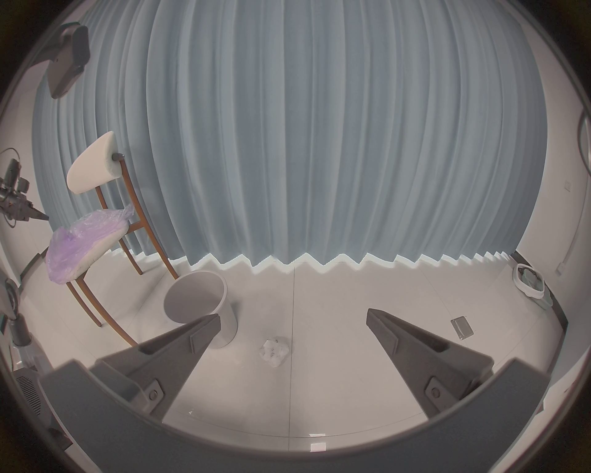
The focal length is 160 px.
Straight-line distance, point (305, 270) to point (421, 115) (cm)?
~86.3 cm
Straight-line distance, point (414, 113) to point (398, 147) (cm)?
~15.5 cm
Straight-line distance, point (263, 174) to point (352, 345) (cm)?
~76.3 cm
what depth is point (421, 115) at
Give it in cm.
Estimated at 41.1 cm.
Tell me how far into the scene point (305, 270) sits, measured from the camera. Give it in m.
Estimated at 0.804 m.
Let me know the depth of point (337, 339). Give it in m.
About 0.512 m from the camera.
